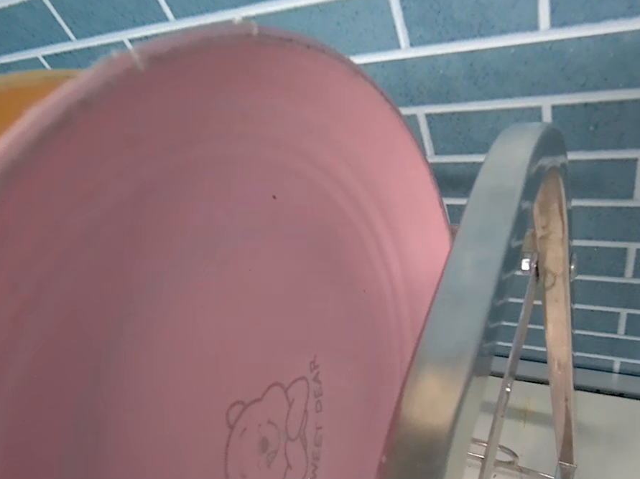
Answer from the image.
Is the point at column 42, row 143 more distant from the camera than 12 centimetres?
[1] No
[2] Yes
1
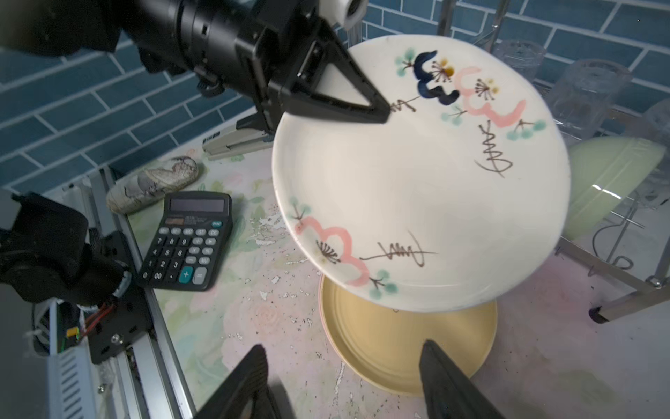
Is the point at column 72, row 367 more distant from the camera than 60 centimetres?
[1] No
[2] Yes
1
